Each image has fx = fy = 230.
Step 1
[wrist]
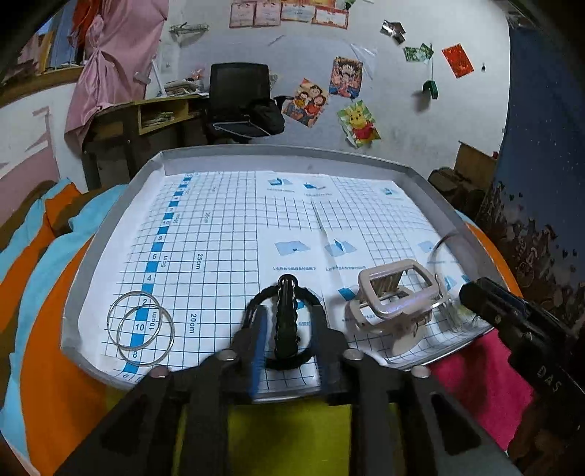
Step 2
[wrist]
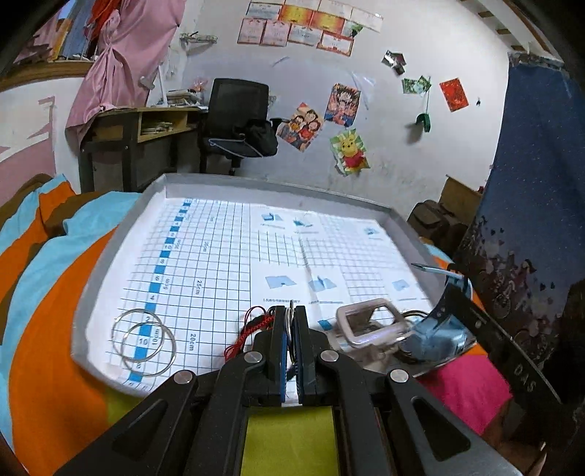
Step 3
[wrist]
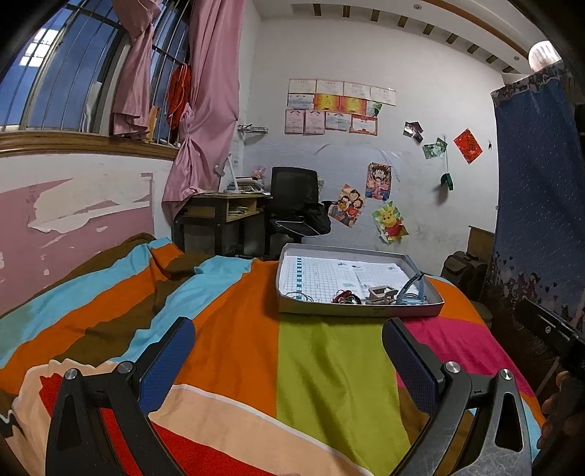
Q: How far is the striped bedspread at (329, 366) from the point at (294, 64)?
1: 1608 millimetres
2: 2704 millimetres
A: 2
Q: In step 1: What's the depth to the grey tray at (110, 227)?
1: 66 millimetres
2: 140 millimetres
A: 2
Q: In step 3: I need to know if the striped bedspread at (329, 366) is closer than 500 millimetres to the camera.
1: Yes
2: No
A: 1
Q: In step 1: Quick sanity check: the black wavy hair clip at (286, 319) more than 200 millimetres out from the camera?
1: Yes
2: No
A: 2
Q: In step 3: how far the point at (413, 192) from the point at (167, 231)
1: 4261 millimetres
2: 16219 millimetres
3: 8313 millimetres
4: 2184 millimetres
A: 4
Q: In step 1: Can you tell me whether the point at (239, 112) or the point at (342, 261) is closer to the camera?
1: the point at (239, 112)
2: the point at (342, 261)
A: 2
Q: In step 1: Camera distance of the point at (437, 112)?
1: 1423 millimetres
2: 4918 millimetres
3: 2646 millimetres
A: 1
